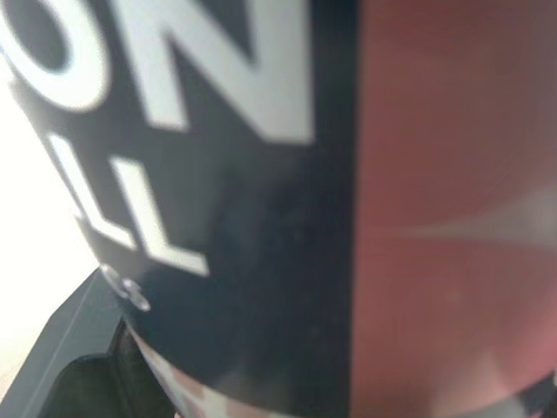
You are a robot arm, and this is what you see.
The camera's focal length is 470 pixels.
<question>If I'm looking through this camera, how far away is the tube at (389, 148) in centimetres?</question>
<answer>approximately 3.7 centimetres</answer>
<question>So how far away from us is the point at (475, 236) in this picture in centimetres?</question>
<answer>approximately 4.1 centimetres</answer>
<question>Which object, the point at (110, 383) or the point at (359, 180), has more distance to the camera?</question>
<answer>the point at (110, 383)</answer>
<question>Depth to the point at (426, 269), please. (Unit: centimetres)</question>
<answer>approximately 4.3 centimetres</answer>
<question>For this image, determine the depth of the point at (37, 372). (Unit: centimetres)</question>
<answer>approximately 5.8 centimetres</answer>
